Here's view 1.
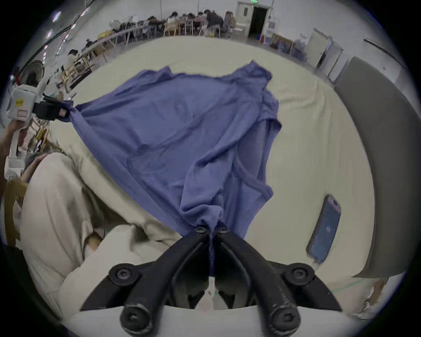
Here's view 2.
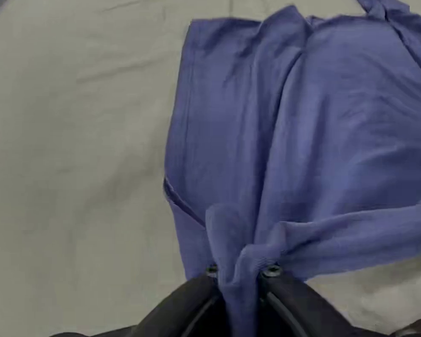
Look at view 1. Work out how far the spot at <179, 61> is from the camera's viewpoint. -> 41.5 cm.
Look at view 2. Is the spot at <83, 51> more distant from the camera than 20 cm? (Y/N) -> Y.
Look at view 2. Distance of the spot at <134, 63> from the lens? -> 31.6 cm.
